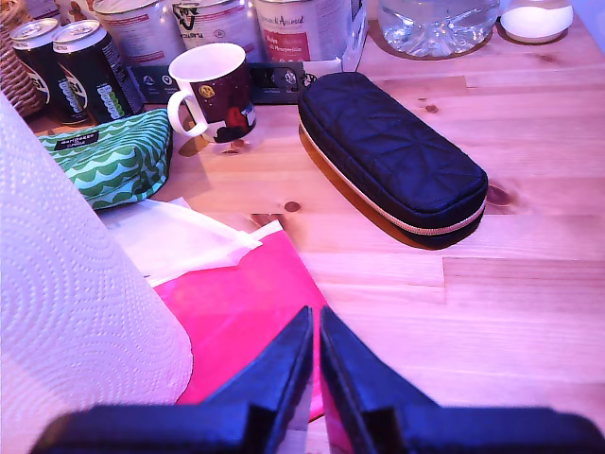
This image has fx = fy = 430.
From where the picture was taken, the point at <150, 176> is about 42.7 centimetres away.
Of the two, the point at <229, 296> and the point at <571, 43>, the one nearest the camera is the point at <229, 296>.
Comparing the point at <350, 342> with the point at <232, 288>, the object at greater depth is the point at <232, 288>.
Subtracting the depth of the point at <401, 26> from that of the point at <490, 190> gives -16.4 centimetres.
